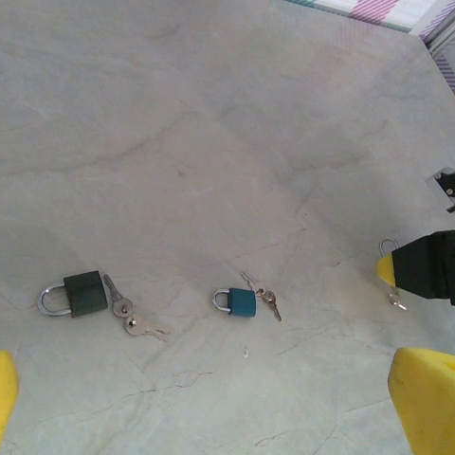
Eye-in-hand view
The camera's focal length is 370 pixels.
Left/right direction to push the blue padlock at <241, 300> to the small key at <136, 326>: left.
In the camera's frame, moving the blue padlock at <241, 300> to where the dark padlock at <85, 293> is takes 126 mm to the left, 15 mm up and 50 mm back.
